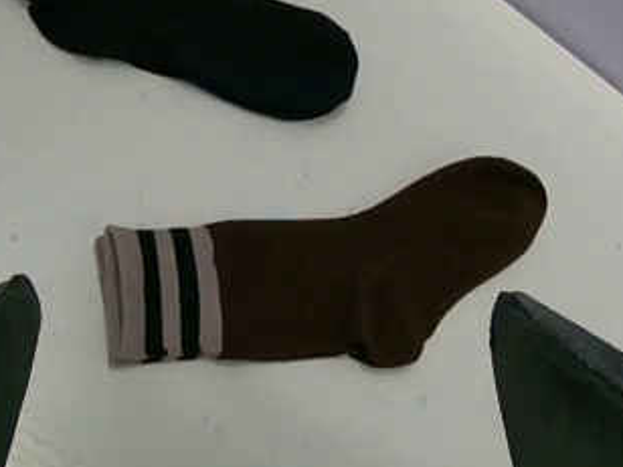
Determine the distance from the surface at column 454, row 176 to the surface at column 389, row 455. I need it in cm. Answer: It's about 18.8 centimeters.
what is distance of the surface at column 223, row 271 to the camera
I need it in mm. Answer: That's 431 millimeters.
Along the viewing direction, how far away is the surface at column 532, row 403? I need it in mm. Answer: The depth is 127 millimeters.
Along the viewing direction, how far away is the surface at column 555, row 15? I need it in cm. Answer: The surface at column 555, row 15 sits about 63.1 centimeters away.
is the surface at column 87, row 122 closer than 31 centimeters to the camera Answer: no
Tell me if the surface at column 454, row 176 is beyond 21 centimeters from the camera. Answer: yes
